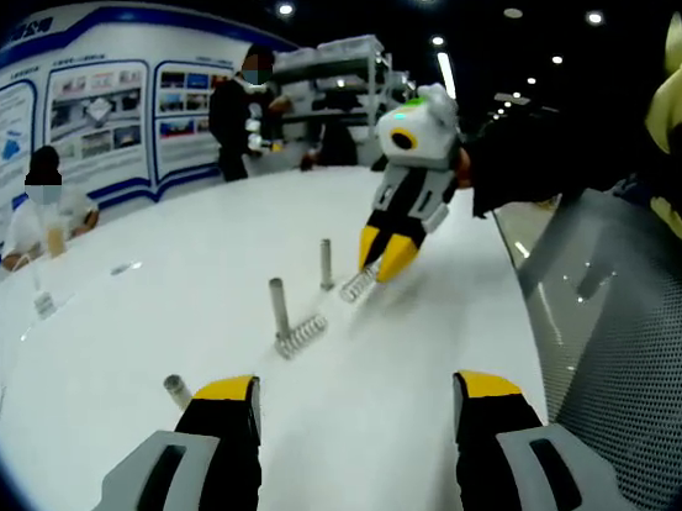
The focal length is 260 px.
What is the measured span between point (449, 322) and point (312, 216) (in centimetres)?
41.0

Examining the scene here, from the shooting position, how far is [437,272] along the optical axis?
33.4 cm

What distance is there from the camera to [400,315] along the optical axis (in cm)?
25.3

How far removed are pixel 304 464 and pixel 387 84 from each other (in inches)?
114.41

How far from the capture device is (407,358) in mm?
199

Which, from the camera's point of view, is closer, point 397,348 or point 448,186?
point 397,348

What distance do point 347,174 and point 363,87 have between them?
2.22 metres

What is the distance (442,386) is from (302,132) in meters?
3.05

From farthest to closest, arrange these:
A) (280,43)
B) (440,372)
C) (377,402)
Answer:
(280,43) → (440,372) → (377,402)

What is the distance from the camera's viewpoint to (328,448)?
12.9 cm

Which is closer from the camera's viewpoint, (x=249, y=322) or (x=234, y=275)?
(x=249, y=322)

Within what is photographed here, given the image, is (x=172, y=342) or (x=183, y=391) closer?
(x=183, y=391)

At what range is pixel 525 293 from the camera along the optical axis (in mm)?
299

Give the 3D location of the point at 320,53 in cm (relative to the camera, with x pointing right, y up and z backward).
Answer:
(-23.3, 200.4, -203.3)

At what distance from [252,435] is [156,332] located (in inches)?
8.61

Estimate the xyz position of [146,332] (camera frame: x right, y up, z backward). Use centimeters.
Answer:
(-20.9, -8.2, -21.4)

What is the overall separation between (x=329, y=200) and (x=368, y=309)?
51.4 centimetres

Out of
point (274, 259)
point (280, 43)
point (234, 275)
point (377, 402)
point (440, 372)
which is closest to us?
point (377, 402)

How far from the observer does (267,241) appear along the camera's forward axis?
1.455 ft

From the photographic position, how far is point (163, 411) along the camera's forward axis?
136 mm

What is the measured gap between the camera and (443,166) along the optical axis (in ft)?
0.77

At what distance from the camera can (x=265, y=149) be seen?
1.37m

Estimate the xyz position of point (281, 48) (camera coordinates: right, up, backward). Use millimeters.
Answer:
(-798, 2655, -2534)
